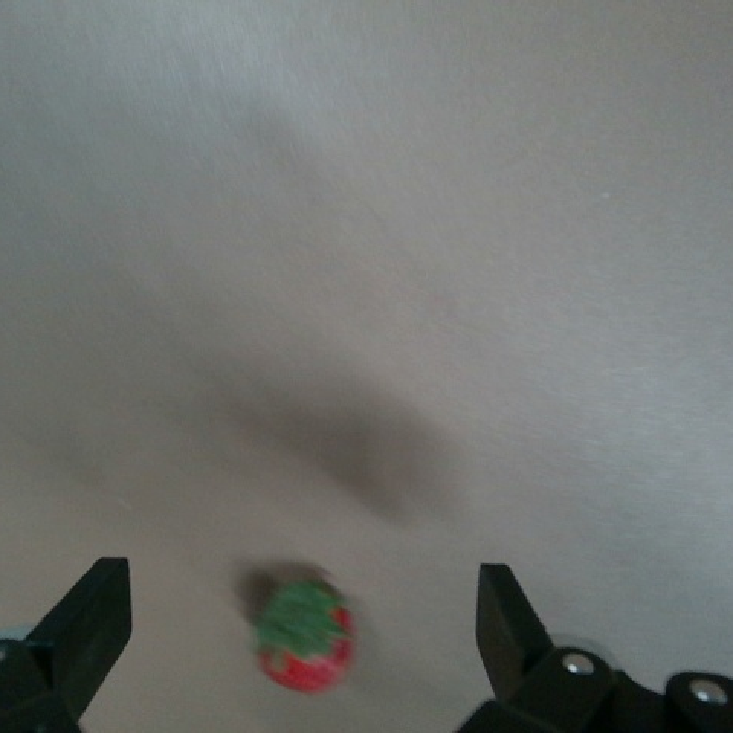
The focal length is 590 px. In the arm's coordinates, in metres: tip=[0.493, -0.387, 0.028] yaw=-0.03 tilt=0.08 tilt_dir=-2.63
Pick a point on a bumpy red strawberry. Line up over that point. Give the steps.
Bumpy red strawberry: pixel (304, 629)
Going straight down, the gripper lands at: (318, 546)
Offset right in the picture: about -0.003 m
Offset up in the picture: about -0.022 m
Picture right, in the arm's axes = (cos(yaw), sin(yaw)) = (cos(-0.03), sin(-0.03)) = (1.000, -0.030)
Picture up, in the arm's axes = (-sin(yaw), cos(yaw)) = (0.030, 1.000)
Move = offset right * picture right + offset up * picture up = -0.003 * (1.000, -0.030) + (-0.022) * (0.030, 1.000) = (-0.004, -0.022) m
Target = tip + move = (0.493, -0.387) + (-0.004, -0.022) = (0.489, -0.409) m
Distance to move = sqrt((-0.004)^2 + (-0.022)^2) = 0.022 m
Lined up already (within 0.02 m)? 0.022 >= 0.02, so no
